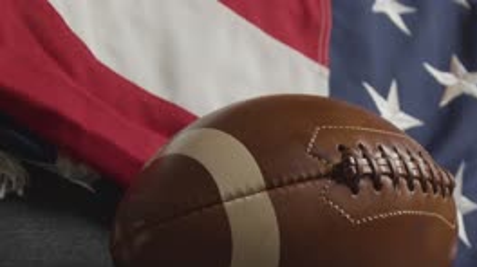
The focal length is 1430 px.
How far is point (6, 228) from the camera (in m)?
1.114
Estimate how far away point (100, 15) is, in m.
1.199
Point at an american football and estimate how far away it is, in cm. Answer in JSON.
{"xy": [288, 233], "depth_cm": 94.8}
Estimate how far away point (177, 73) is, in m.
1.233
